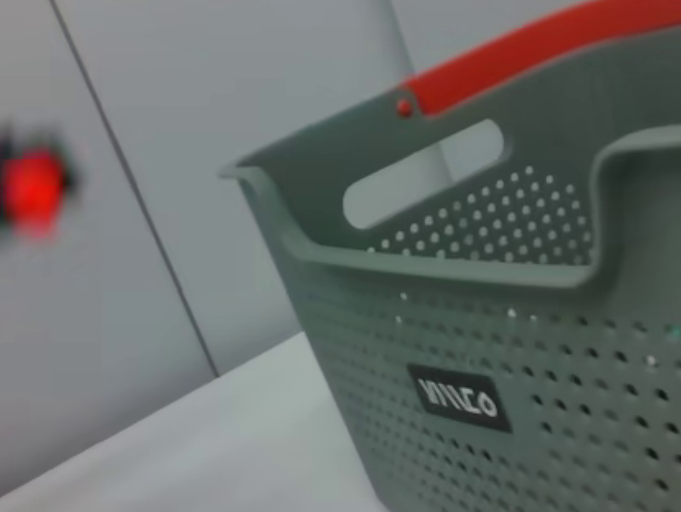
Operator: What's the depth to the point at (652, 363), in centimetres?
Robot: Maybe 27.0 cm.
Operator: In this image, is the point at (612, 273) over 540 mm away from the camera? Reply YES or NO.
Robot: NO
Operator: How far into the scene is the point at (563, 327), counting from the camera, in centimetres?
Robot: Approximately 29.2 cm.
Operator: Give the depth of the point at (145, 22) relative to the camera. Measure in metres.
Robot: That's 0.810 m.
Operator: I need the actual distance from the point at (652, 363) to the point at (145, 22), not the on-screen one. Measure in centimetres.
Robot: Estimated: 63.1 cm.
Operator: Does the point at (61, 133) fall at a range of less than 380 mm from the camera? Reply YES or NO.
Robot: NO
